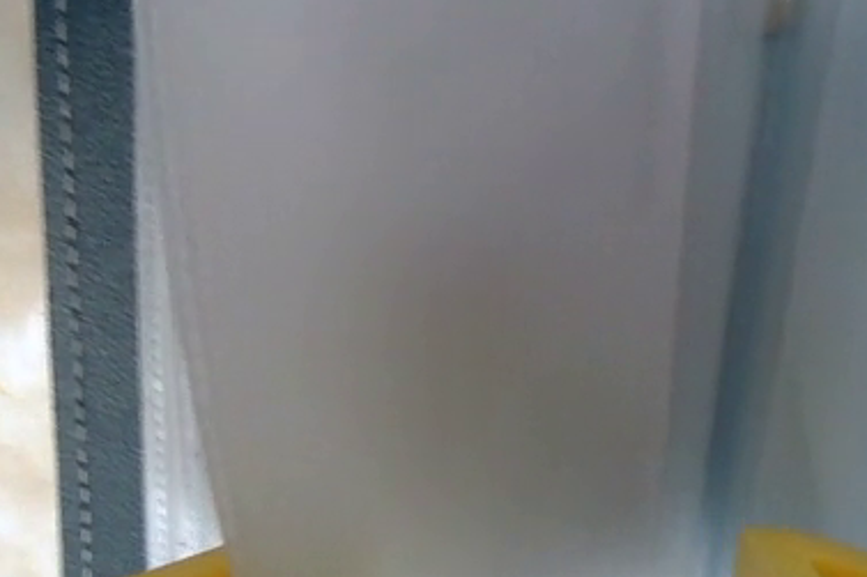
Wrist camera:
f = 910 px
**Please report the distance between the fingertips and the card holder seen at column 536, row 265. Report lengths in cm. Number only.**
3.2

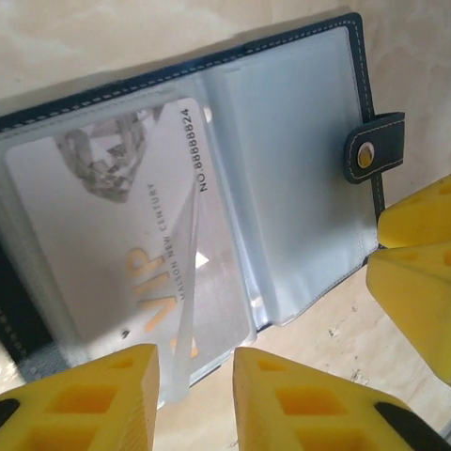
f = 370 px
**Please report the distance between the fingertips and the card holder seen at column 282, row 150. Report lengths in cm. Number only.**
7.7

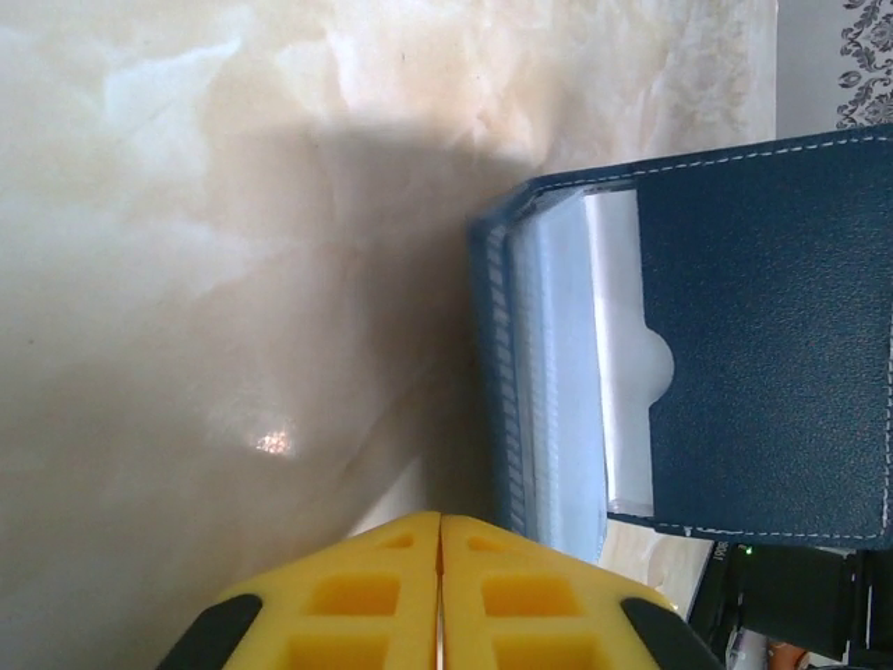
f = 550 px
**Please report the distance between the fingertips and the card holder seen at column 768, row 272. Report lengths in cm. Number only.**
8.8

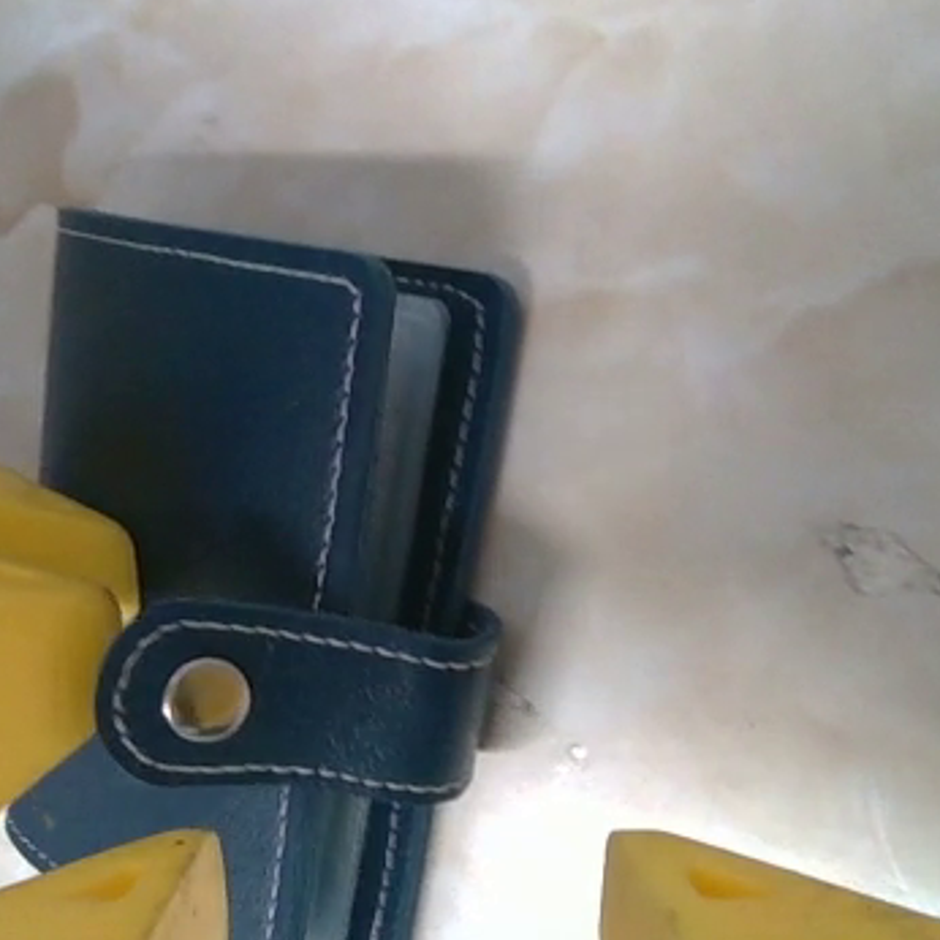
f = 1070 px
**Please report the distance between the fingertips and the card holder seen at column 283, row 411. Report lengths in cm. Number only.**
5.8

